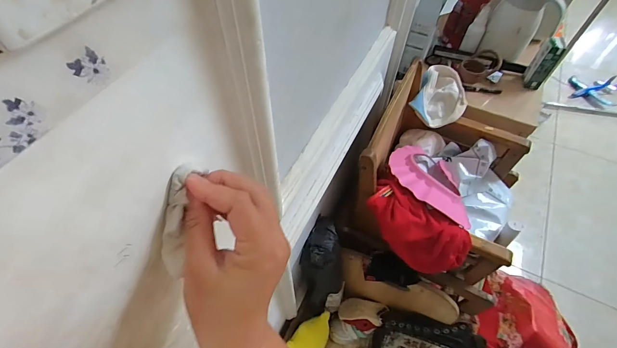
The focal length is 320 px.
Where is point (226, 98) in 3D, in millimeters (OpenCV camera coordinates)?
(-55, -51, 216)

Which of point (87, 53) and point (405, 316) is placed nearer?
point (87, 53)

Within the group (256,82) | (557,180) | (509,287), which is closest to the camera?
(256,82)

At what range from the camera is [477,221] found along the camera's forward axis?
903mm

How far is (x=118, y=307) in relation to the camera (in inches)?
8.08

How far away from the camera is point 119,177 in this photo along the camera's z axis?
162 millimetres

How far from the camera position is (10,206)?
0.399 feet

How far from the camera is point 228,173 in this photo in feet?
0.724

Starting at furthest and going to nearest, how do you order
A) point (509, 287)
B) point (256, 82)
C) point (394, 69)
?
point (509, 287), point (394, 69), point (256, 82)

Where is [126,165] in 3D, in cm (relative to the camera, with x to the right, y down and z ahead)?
(-9.3, -0.5, 16.2)

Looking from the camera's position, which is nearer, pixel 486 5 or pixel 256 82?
pixel 256 82

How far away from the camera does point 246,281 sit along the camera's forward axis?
19.1 centimetres

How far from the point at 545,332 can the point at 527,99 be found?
29.31 inches

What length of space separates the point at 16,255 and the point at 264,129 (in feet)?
0.539

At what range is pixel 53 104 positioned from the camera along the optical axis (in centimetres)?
12.1

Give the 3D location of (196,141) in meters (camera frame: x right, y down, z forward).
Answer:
(-0.075, -0.021, 0.213)

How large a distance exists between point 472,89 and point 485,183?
0.281 meters

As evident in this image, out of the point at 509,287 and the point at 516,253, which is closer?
the point at 509,287

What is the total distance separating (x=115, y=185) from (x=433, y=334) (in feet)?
2.995

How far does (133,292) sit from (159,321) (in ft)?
0.201

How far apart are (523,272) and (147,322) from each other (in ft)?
5.327

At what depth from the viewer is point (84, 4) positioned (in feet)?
0.366

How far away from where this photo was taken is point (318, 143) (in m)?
0.451
